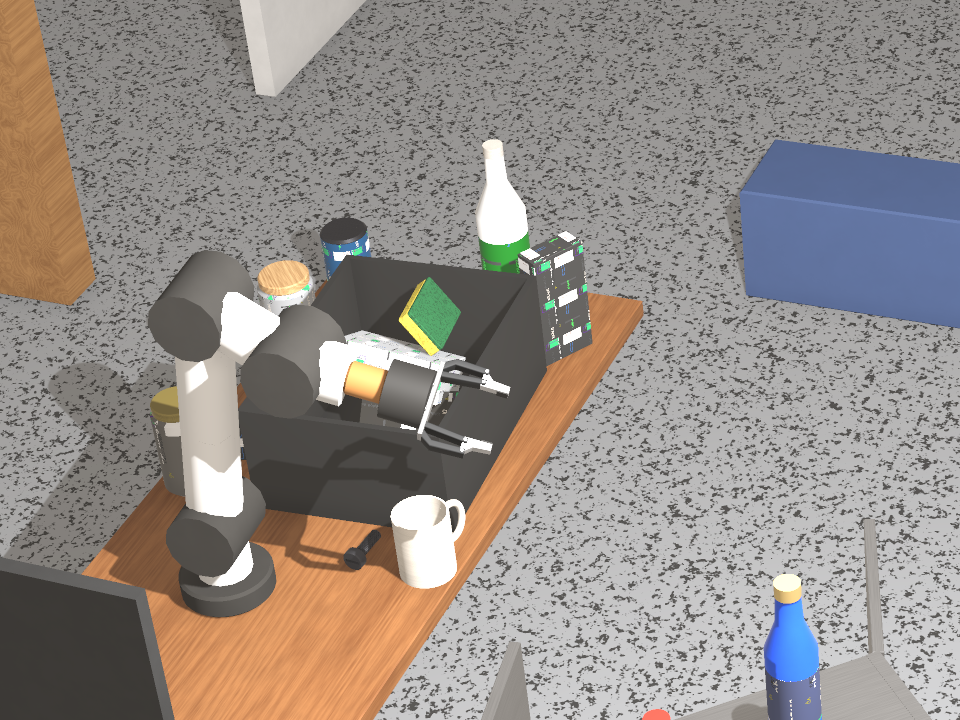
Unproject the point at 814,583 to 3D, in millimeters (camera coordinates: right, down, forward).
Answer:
(557, 372, 4692)

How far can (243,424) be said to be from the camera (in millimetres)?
3902

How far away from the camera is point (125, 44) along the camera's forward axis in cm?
653.2

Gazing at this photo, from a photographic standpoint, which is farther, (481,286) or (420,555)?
(481,286)

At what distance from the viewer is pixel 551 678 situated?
4568 millimetres

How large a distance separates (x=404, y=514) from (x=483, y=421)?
0.213 m

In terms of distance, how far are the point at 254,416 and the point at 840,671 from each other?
99.7 cm

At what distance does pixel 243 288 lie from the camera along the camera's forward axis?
356.3 centimetres

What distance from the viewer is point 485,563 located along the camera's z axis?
4828 mm

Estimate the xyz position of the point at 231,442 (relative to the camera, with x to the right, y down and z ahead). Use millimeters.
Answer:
(-323, 107, 3667)

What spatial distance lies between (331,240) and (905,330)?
138.0 cm

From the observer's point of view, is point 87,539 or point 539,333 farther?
point 87,539

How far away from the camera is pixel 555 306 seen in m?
4.151

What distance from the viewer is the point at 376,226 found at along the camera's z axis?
226.79 inches

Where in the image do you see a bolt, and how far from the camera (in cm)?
[359, 553], 383.3 cm

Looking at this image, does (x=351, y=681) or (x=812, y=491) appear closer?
(x=351, y=681)

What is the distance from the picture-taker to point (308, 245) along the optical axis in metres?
5.729

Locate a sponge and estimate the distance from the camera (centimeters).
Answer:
(429, 316), 402.8 centimeters

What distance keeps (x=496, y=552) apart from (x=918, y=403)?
831mm
